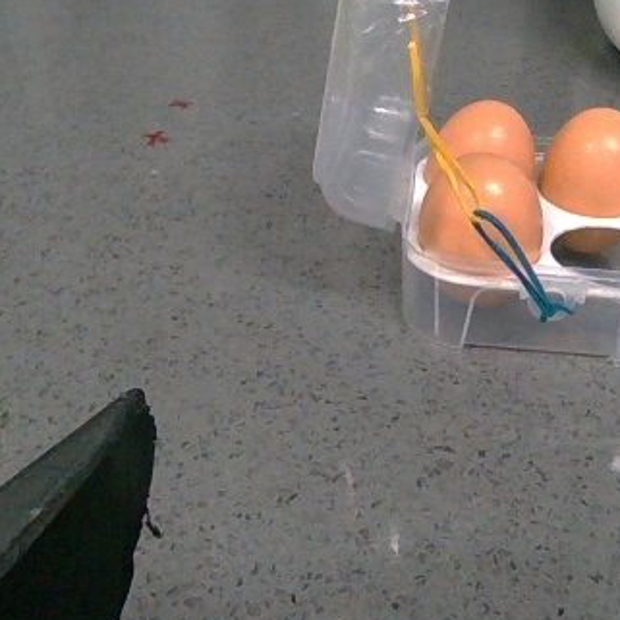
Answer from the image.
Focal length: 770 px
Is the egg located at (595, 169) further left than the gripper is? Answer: No.
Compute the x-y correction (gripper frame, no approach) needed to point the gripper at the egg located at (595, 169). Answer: Right 6.3 cm; down 4.3 cm.
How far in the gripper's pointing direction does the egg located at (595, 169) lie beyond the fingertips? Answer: About 18.2 cm.
